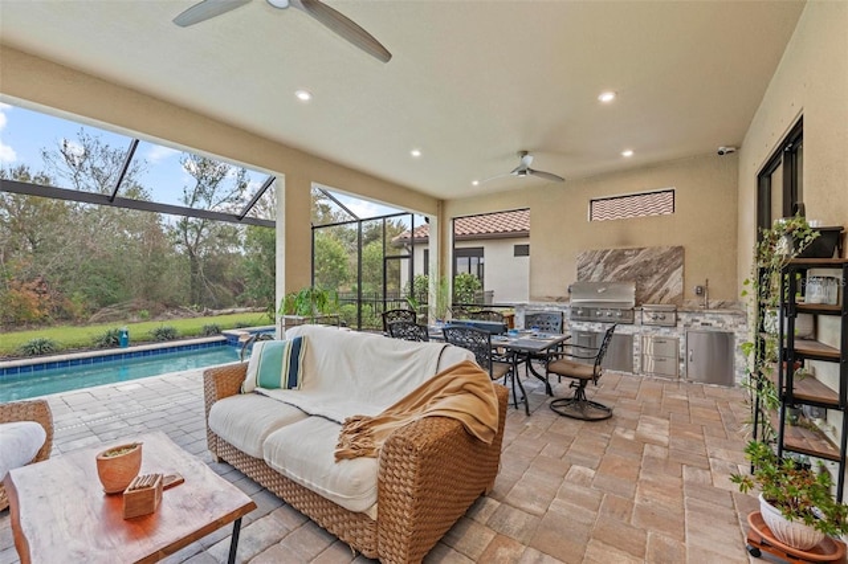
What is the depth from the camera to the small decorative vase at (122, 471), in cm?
143.0
